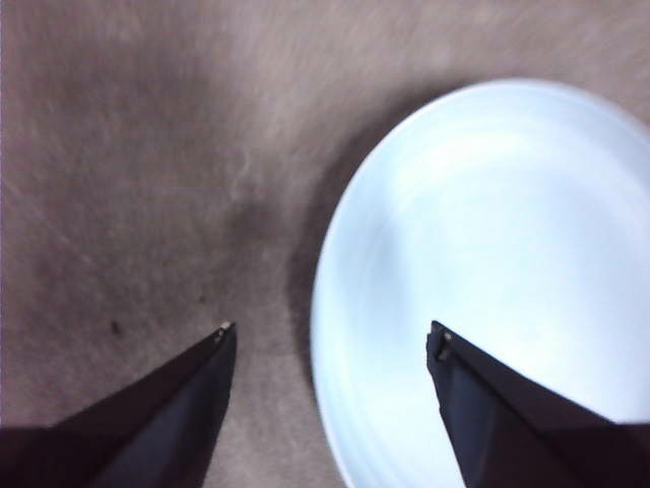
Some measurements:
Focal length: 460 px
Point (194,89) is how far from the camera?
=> 18.1 cm.
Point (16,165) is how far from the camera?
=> 15.9 cm.
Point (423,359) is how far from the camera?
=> 18.7 cm.
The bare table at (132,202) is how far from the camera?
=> 16.8 cm.
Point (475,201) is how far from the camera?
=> 20.4 cm.
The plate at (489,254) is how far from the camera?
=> 20.3 cm.
